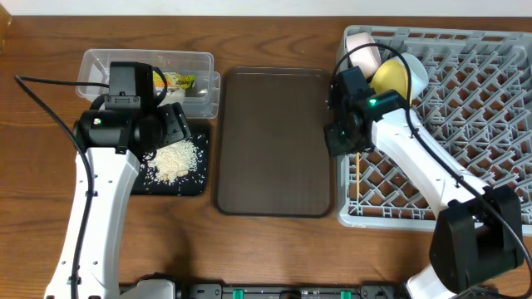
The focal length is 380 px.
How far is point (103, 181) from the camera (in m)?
0.445
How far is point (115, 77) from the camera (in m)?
0.528
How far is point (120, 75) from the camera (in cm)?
52.8
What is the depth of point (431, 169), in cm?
48.8
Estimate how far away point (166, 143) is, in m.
0.658
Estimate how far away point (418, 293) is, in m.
0.648
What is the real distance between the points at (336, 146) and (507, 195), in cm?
35.6
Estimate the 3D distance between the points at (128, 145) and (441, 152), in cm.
40.4
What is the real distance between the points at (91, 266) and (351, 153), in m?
0.525
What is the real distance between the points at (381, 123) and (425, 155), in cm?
8.4
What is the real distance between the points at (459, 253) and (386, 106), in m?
0.237
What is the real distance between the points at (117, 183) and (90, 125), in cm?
8.7
